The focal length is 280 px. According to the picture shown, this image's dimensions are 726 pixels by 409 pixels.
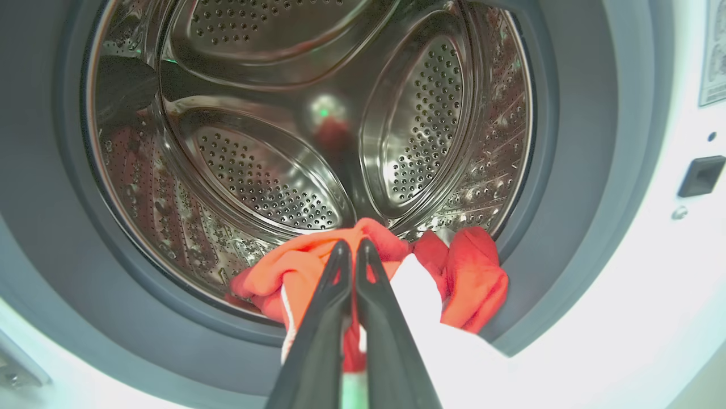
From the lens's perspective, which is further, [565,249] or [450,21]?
[450,21]

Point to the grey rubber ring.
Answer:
(568, 171)

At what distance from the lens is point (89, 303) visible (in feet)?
0.494

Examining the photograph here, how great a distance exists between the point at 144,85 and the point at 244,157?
16.6 cm

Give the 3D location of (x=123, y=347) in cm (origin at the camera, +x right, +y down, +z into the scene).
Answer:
(-14.3, 7.6, 15.9)

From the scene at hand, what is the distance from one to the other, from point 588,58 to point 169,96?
50.5 cm

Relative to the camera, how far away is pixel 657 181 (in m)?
0.137

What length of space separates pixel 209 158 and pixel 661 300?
581 millimetres

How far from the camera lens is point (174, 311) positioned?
209 millimetres

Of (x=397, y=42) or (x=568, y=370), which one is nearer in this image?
(x=568, y=370)

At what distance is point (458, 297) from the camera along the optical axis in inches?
7.56

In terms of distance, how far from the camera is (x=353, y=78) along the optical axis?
41.1cm

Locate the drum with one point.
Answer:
(255, 171)

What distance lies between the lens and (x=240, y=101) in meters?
0.425

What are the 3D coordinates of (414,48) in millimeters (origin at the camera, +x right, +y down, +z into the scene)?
(74, -247, 392)

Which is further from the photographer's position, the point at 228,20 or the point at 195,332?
the point at 228,20

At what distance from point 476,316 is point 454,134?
328 mm

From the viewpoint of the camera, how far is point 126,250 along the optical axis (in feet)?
0.631

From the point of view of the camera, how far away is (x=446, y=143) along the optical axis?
457 mm

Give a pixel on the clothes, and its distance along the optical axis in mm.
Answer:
(470, 279), 197 mm
